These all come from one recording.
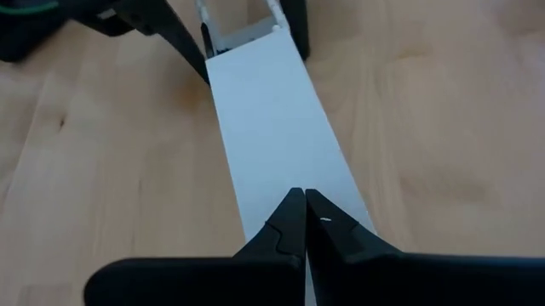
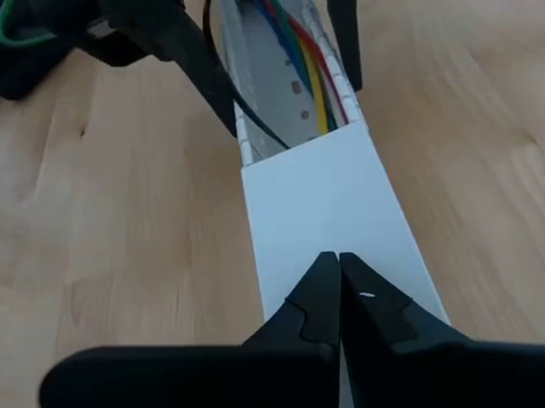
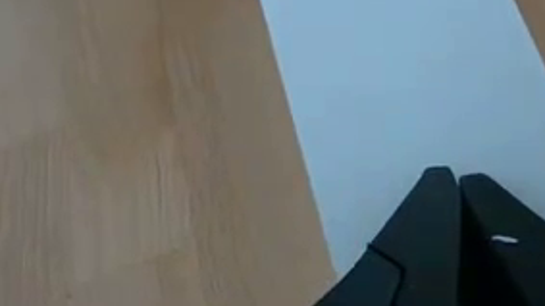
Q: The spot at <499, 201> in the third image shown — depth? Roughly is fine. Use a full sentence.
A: The estimated depth of the spot at <499, 201> in the third image shown from the camera is 0.09 meters.
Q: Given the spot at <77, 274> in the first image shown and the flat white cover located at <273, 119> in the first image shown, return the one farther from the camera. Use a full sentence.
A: Ranking the spot at <77, 274> in the first image shown and the flat white cover located at <273, 119> in the first image shown by depth, the farther comes out as the spot at <77, 274> in the first image shown.
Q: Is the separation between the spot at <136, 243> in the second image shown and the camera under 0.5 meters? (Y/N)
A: Y
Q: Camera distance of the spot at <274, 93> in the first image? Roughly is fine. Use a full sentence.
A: Along the camera's viewing axis, the spot at <274, 93> in the first image is 0.14 meters out.
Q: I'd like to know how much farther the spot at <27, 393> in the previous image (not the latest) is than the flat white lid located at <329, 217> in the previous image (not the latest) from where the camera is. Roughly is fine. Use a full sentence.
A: Taking the flat white lid located at <329, 217> in the previous image (not the latest) as the reference, the spot at <27, 393> in the previous image (not the latest) is farther away by 0.08 meters.
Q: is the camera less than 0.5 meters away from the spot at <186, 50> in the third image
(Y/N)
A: Y
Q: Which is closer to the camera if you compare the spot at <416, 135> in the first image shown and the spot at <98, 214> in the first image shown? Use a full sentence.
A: Depth-wise, of the spot at <416, 135> in the first image shown and the spot at <98, 214> in the first image shown, the nearer is the spot at <416, 135> in the first image shown.
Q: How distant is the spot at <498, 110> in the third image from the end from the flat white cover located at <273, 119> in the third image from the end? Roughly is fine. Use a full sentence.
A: From the flat white cover located at <273, 119> in the third image from the end to the spot at <498, 110> in the third image from the end it is 0.13 meters.
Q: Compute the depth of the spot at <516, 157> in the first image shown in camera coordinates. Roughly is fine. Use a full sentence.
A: The depth of the spot at <516, 157> in the first image shown is 0.15 meters.
